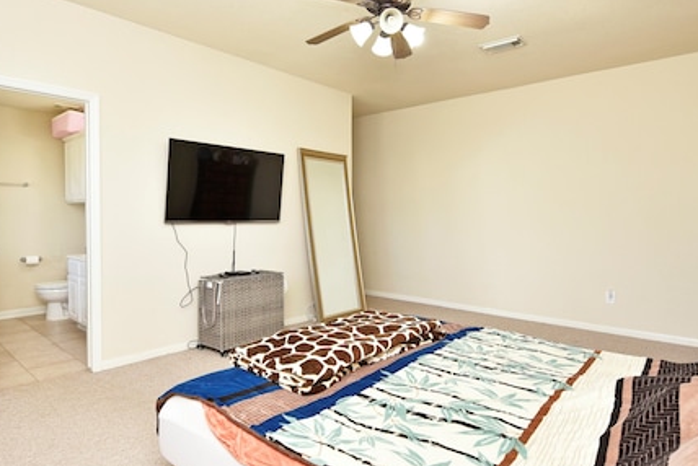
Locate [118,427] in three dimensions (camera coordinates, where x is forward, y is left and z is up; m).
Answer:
(2.47, 1.33, -1.13)

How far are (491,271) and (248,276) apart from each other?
3017mm

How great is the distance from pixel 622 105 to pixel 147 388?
500cm

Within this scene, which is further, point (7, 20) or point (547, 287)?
point (547, 287)

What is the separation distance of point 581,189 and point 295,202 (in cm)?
309

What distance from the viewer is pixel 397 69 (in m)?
4.57

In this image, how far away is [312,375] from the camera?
1861mm

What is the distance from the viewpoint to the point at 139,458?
2157 millimetres

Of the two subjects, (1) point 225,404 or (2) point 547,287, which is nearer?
(1) point 225,404

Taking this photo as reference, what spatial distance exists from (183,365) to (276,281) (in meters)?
1.17

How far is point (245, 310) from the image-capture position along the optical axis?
155 inches

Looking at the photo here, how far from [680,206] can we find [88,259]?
523cm

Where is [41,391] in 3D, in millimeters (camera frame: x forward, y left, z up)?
(2932, 2114, -1096)

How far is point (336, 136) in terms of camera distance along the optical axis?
5375mm

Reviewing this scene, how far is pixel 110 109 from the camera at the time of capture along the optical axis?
340cm

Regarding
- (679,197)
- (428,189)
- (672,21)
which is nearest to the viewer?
(672,21)

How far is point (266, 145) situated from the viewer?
4.56 meters

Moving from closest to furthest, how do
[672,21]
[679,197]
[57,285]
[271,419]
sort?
[271,419] < [672,21] < [679,197] < [57,285]

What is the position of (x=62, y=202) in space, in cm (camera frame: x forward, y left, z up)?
(560, 373, 39)

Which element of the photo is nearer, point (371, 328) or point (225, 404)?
point (225, 404)

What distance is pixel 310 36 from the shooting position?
147 inches

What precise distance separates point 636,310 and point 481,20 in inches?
137

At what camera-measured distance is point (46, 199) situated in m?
5.48
